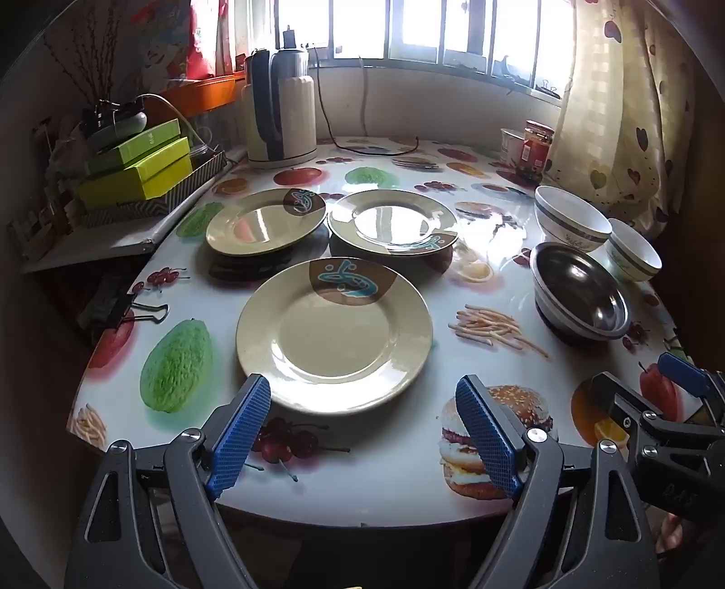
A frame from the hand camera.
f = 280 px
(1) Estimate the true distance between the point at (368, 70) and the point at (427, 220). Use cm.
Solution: Approx. 53.9 centimeters
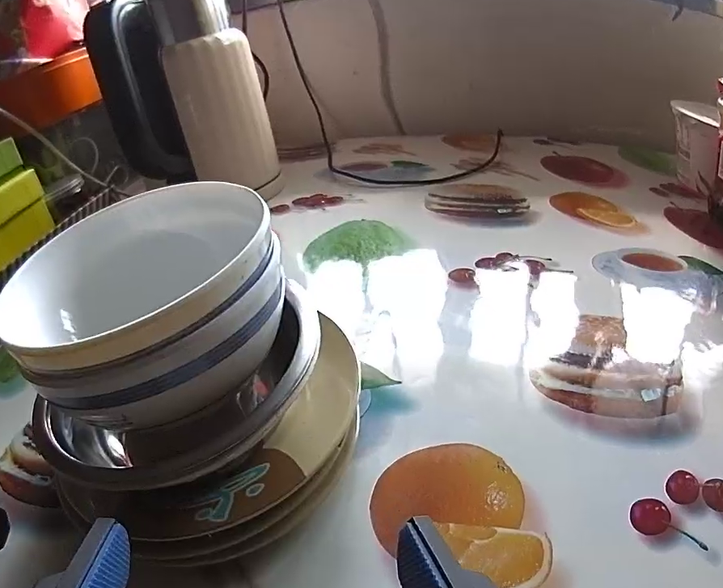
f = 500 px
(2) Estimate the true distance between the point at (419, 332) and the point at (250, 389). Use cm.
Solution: Approx. 13.8 centimeters
